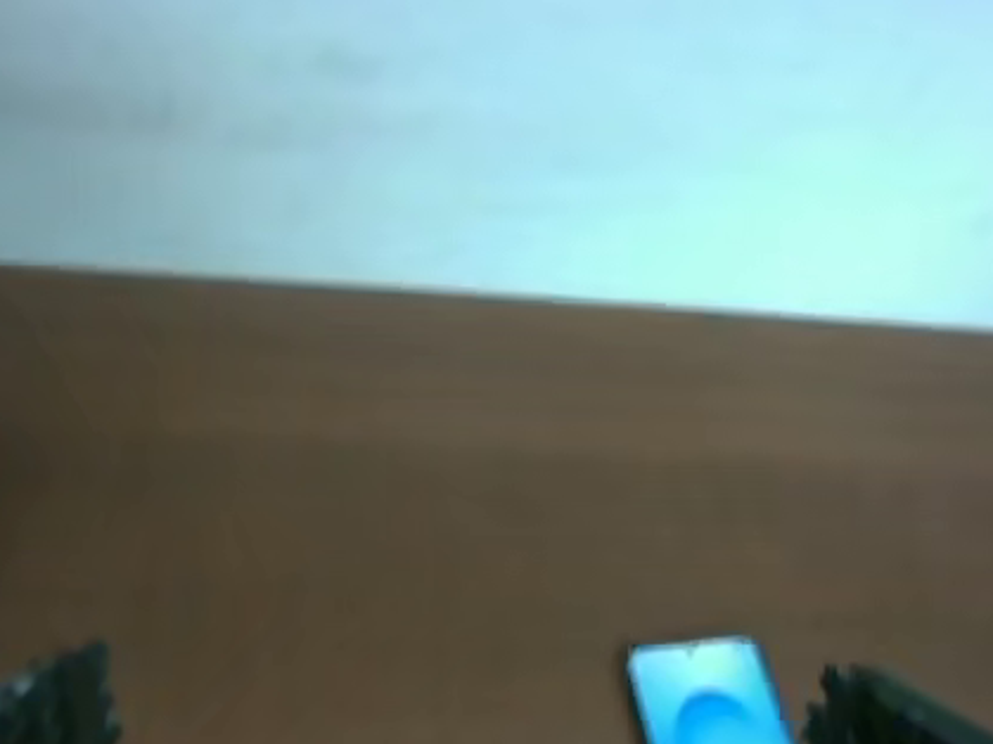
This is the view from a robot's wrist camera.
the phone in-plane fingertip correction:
5.0 inches right and 9.5 inches down
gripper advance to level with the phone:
8.2 inches
